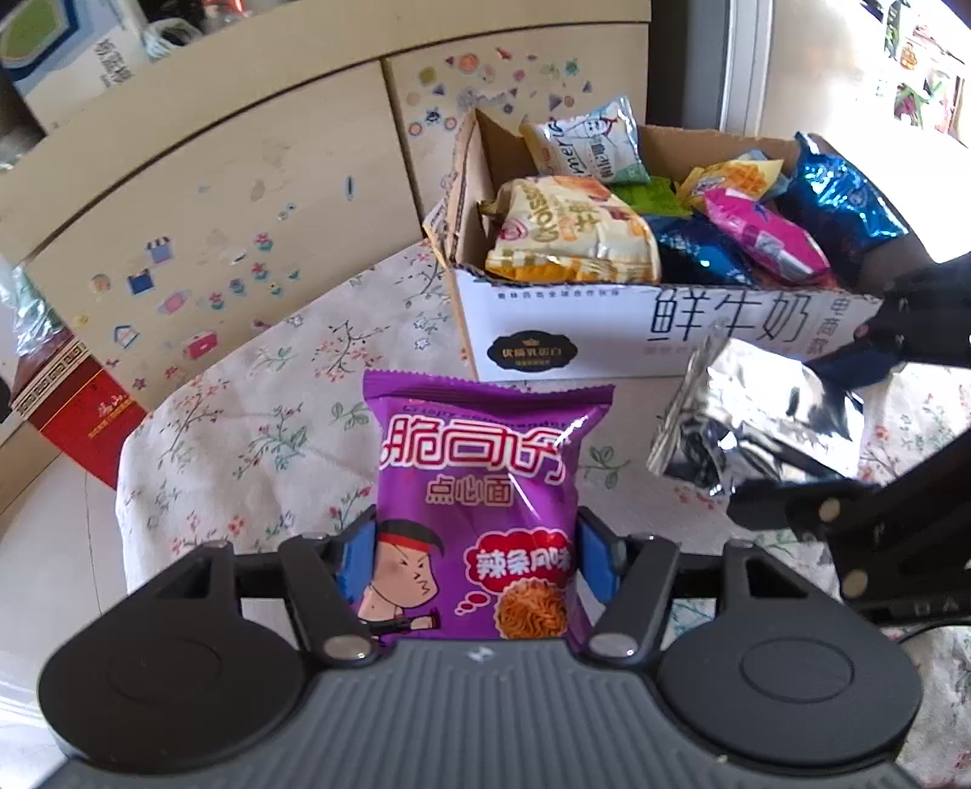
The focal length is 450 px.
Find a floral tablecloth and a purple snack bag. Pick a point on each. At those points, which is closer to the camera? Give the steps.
Floral tablecloth: at (255, 389), depth ~ 26.7 cm
Purple snack bag: at (480, 504), depth ~ 13.0 cm
Depths: 13.0 < 26.7
Closer: purple snack bag
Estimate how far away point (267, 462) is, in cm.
22.8
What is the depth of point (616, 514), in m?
0.186
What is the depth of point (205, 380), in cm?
27.8
